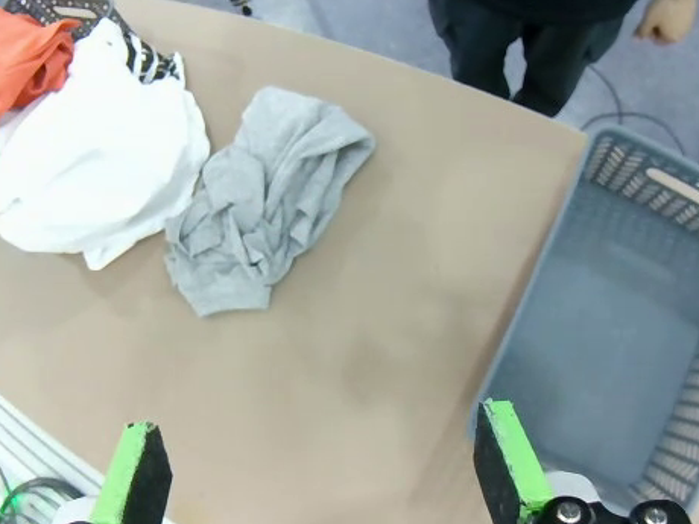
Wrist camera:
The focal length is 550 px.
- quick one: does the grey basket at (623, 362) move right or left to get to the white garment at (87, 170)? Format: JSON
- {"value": "left"}
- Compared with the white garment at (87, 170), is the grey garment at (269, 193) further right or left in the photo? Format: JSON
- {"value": "right"}
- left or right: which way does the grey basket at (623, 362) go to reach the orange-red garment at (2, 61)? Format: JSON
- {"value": "left"}
